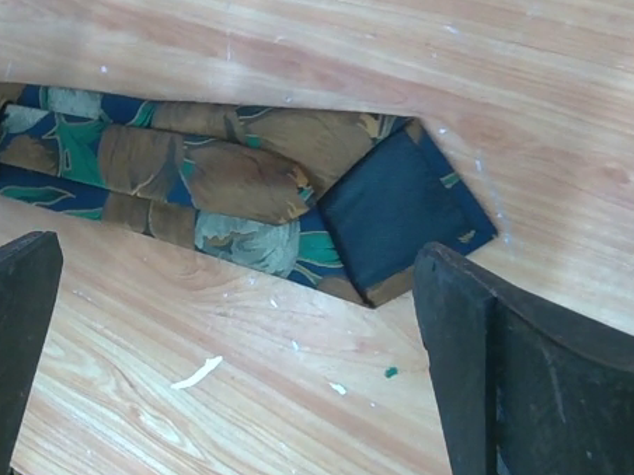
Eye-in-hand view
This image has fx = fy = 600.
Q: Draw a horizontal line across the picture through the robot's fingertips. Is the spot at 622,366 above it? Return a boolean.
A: False.
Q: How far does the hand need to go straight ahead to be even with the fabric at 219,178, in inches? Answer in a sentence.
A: Counting only the direction the gripper points, the fabric at 219,178 is ahead of the jaw tips by 3.5in.
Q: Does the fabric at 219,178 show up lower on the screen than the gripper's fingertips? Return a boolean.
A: False.
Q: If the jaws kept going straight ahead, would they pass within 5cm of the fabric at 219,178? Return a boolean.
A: false
